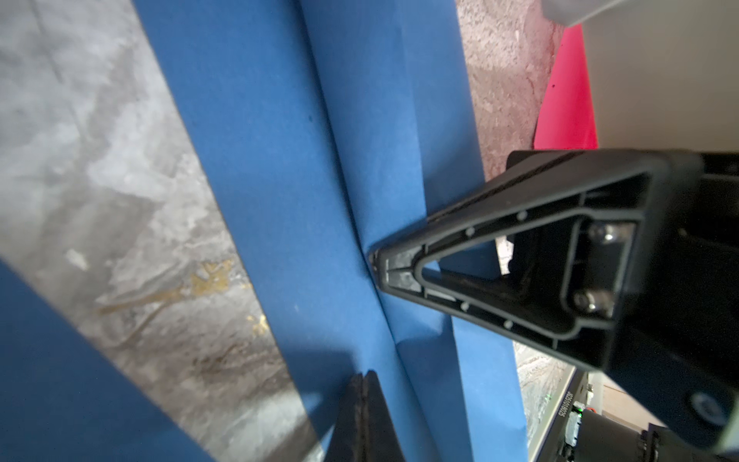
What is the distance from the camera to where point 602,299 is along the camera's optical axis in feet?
0.26

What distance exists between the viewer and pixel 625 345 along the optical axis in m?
0.08

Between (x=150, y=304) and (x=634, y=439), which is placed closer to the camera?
(x=150, y=304)

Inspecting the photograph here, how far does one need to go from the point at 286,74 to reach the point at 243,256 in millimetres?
47

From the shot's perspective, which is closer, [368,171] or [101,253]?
[101,253]

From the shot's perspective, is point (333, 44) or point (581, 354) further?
point (581, 354)

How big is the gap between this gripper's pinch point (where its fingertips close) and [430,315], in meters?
0.03

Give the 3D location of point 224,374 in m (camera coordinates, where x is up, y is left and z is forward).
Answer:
(-0.035, 0.037, 0.068)

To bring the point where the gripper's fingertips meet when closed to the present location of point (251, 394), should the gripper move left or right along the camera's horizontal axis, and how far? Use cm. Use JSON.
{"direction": "left", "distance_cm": 3.2}

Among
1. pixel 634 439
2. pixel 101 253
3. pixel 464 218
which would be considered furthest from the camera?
pixel 634 439

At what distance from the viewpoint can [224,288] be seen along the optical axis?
0.07 metres

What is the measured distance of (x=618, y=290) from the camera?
0.248ft

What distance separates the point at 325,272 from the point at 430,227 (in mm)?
37

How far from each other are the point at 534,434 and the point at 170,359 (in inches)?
13.20

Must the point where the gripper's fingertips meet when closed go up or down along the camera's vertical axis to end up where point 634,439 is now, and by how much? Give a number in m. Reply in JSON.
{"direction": "down", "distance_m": 0.168}

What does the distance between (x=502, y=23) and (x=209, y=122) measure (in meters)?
0.17

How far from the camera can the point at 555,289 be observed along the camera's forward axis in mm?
85

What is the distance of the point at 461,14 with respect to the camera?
0.12 m

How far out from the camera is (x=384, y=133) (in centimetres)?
7.5

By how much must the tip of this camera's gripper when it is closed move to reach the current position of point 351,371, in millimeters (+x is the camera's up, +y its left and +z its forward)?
(3, 5, 0)

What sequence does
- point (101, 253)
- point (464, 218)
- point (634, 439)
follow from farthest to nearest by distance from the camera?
point (634, 439) → point (464, 218) → point (101, 253)

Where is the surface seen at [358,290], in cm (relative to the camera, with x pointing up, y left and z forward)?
(-1.9, 0.2, 9.4)

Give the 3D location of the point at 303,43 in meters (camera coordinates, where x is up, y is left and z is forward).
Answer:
(0.049, 0.017, 0.071)

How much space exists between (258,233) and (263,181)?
0.043ft

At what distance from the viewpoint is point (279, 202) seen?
0.07 m

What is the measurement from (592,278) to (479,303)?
0.114ft

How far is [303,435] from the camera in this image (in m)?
0.09
